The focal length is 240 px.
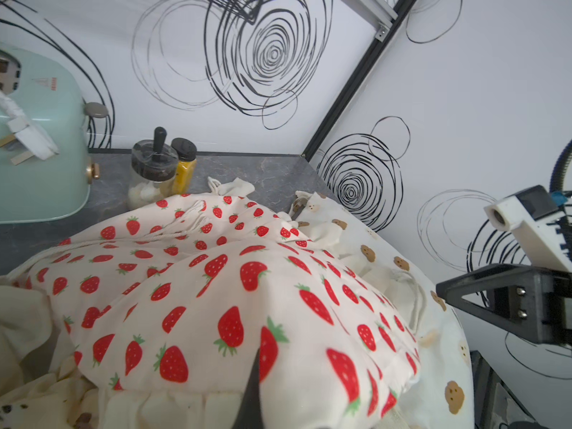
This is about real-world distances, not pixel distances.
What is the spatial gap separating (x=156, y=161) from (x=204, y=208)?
9.2 centimetres

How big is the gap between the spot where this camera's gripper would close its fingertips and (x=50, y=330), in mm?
273

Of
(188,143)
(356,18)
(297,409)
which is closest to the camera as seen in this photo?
(297,409)

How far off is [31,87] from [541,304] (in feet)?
1.81

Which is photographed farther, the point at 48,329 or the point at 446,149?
the point at 446,149

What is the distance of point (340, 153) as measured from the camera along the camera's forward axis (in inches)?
32.64

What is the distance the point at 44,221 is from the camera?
302 mm

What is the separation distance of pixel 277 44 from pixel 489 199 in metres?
0.58

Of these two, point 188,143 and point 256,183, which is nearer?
point 188,143

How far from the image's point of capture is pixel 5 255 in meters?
0.26

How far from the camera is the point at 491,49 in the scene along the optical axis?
0.55 m

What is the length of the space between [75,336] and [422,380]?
435mm

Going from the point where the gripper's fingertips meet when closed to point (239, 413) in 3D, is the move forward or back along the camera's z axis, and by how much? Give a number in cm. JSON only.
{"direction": "back", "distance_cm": 3.4}

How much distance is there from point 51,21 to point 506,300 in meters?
0.66

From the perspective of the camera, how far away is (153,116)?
48.4 cm

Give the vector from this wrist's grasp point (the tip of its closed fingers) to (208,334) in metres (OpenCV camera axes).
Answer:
(-0.035, 0.007, 0.027)

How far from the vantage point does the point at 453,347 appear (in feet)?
1.32

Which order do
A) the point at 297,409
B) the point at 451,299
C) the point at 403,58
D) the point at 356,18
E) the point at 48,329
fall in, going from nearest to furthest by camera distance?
the point at 297,409 → the point at 48,329 → the point at 451,299 → the point at 356,18 → the point at 403,58

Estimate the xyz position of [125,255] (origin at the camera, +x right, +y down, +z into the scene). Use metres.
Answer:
(-0.180, 0.043, 0.257)

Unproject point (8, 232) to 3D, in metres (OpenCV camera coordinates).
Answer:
(-0.343, 0.020, 0.276)

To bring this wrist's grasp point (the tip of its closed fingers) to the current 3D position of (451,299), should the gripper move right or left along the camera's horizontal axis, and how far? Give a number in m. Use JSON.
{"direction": "right", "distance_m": 0.201}

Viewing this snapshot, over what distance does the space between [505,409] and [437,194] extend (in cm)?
46.1

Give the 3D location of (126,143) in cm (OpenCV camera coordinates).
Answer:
(-33.6, -14.0, 48.6)

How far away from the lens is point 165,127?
51.5 centimetres

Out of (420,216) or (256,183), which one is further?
(420,216)

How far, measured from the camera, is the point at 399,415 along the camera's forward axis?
0.34 meters

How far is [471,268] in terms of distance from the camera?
2.037ft
